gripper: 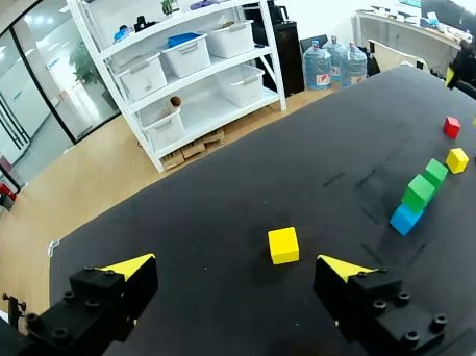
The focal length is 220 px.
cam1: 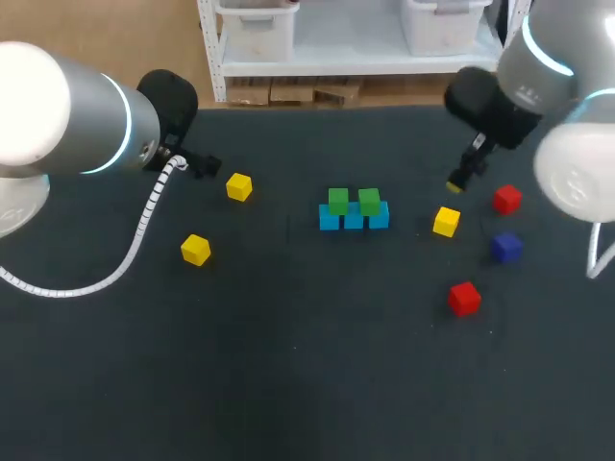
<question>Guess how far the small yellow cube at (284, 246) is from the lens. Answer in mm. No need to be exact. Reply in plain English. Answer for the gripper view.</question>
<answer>I'd estimate 219 mm.</answer>
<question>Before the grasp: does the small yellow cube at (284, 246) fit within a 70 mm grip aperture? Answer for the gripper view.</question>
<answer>yep</answer>
